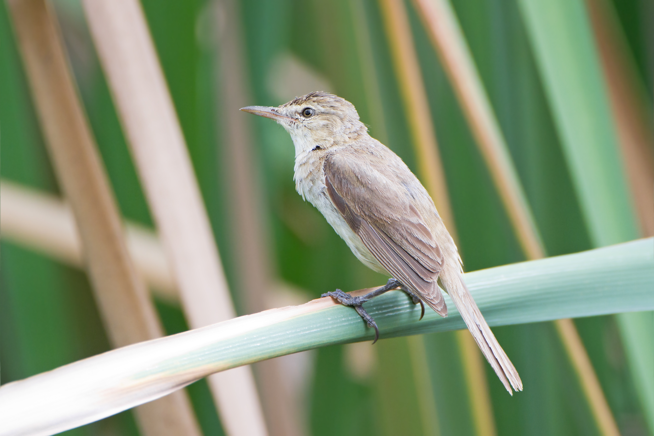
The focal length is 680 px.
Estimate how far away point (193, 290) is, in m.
0.233
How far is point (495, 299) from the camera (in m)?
0.210
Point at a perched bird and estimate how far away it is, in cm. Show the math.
Pixel: (379, 214)
Opposite edges: (290, 102), (518, 389)
Size in pixels = √((518 - 290)² + (389 - 102)²) = 367 px
Real size ≈ 14.0 cm
Distance from the camera = focal length · real size / size in pixels = 680 · 14.0 / 367 = 25.9 cm
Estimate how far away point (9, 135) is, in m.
0.260
